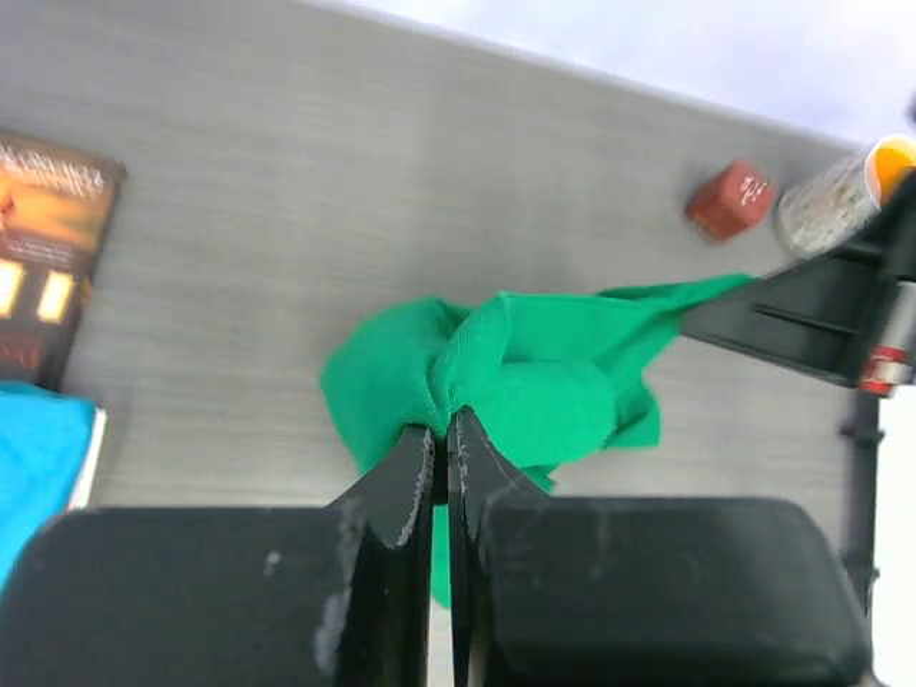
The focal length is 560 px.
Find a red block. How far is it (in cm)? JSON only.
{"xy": [733, 201], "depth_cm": 57.0}
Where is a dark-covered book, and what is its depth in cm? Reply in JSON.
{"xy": [59, 189], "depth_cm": 44.0}
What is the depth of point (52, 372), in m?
0.420
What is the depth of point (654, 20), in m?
0.545
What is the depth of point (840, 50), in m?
0.566
